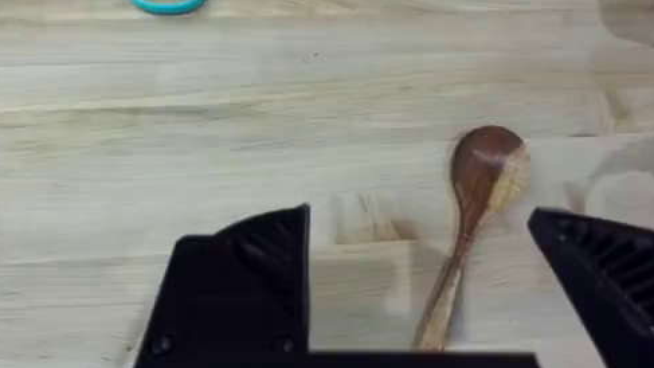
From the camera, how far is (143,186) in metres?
0.429

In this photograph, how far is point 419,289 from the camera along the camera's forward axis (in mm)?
430

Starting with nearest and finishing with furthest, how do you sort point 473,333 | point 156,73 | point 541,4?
point 473,333 → point 156,73 → point 541,4

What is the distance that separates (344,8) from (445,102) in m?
0.137

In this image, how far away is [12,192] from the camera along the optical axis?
0.418 meters

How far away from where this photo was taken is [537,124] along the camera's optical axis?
47.6 centimetres

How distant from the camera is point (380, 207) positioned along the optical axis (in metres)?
0.444

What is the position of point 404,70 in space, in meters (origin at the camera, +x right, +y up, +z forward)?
(0.076, 0.111, 0.478)

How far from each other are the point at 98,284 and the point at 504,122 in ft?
1.296

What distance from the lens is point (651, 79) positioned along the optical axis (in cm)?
49.9

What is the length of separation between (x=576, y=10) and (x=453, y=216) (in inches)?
10.27

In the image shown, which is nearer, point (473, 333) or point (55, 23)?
point (473, 333)

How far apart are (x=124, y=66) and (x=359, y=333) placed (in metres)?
0.325

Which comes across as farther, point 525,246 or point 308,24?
point 308,24

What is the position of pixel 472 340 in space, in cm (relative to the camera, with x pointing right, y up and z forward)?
(12.4, -13.4, 42.5)

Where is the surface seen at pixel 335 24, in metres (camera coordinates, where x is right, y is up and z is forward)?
(0.008, 0.157, 0.482)

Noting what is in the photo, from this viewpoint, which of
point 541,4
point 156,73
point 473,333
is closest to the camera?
point 473,333

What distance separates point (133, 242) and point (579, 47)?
1.538ft

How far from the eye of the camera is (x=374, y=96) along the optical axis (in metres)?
0.468

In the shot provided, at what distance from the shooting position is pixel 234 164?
441 millimetres

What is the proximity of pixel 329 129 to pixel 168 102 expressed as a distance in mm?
152

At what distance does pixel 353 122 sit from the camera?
0.460 metres

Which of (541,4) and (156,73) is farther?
(541,4)
